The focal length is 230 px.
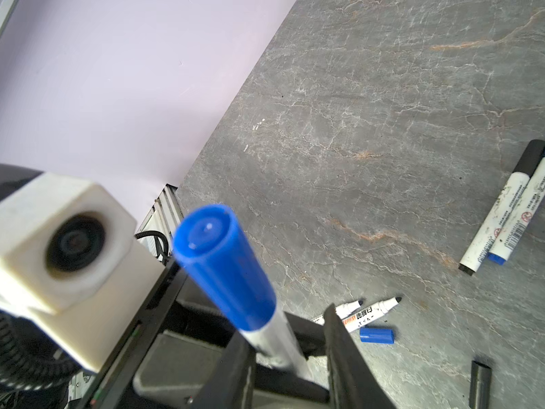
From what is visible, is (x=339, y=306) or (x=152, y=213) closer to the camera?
(x=339, y=306)

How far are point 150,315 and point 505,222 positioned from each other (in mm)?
292

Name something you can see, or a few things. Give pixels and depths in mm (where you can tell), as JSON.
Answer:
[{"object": "loose black cap", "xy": [480, 384], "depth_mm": 184}, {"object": "blue pen cap", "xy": [225, 269]}, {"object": "loose blue cap", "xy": [376, 335], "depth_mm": 243}]

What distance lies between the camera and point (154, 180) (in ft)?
2.239

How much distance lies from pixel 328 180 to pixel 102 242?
0.994 ft

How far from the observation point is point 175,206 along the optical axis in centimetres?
63.7

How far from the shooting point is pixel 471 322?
20.4cm

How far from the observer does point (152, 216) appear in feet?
2.317

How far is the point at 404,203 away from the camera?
26.8cm

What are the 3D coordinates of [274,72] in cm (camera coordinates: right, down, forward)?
(0.6, -28.6, 52.4)

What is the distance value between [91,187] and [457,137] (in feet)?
1.084

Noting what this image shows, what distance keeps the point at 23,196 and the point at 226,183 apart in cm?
44.8

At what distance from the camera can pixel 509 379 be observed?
0.590 feet

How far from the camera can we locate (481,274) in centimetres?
20.7

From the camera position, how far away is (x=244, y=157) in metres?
0.503

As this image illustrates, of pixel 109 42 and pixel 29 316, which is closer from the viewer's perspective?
pixel 29 316

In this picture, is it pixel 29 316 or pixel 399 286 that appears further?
pixel 399 286

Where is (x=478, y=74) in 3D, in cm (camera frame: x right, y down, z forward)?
(24.8, -14.7, 25.1)
